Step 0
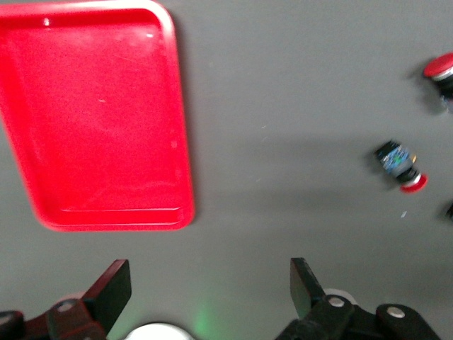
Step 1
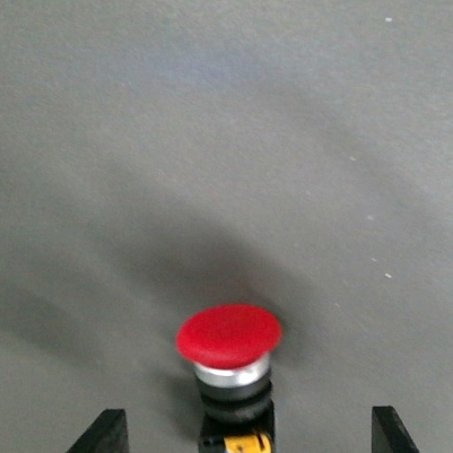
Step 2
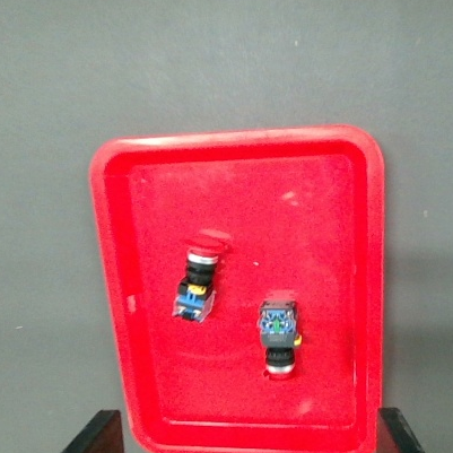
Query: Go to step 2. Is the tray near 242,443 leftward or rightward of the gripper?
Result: left
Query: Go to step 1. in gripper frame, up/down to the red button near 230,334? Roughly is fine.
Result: up 40 mm
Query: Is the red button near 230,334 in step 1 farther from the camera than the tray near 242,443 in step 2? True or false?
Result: false
